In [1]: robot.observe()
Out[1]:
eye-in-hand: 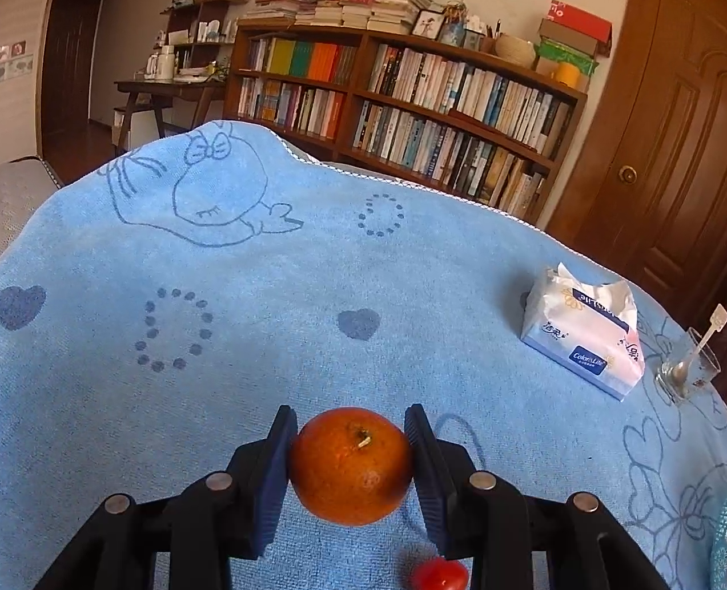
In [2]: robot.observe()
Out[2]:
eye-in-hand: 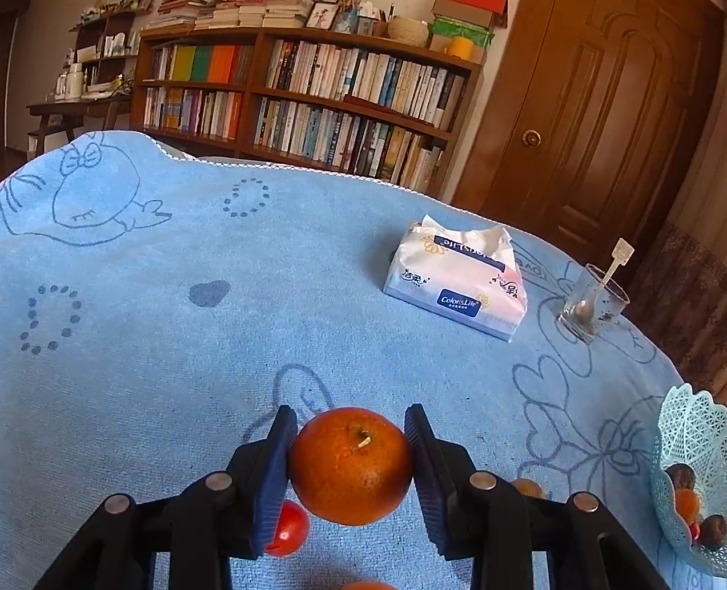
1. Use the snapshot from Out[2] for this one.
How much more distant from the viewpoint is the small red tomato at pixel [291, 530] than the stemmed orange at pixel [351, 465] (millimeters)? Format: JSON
{"result_mm": 32}
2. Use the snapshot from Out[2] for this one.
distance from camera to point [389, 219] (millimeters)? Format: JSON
{"result_mm": 416}
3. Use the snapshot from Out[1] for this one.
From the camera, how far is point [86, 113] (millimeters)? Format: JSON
{"result_mm": 3119}
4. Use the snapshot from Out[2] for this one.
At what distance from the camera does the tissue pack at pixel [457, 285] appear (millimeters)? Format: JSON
{"result_mm": 289}
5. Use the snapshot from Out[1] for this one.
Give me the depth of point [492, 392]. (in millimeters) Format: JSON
{"result_mm": 228}
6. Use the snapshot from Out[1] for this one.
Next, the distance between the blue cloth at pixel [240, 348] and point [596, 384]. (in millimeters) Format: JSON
{"result_mm": 296}
